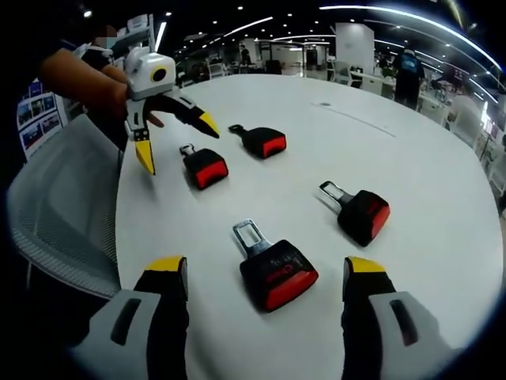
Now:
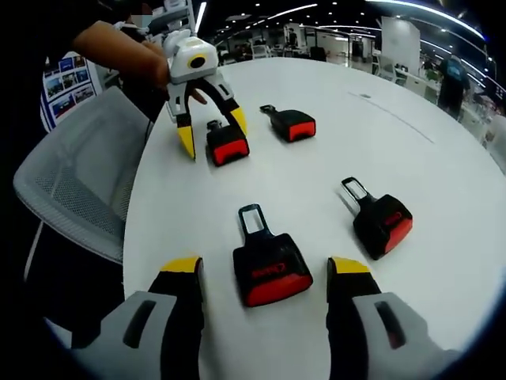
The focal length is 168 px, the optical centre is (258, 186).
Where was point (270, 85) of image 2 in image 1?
[233, 105]
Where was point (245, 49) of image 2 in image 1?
[202, 69]
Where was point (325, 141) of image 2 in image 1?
[296, 152]
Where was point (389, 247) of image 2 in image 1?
[374, 233]
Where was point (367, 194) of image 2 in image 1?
[344, 193]
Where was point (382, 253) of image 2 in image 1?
[369, 240]
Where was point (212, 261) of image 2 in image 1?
[217, 280]
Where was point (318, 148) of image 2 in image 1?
[291, 160]
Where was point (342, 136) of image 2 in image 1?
[310, 146]
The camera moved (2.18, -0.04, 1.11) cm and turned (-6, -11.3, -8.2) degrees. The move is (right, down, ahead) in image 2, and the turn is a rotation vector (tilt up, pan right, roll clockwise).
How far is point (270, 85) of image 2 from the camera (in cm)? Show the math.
Match in image 1: (233, 105)
Lens distortion: too large to triangulate
Estimated depth ≈ 51.4 cm
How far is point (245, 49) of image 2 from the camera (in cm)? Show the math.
Match in image 1: (202, 69)
Lens distortion: too large to triangulate
Estimated depth ≈ 349.9 cm
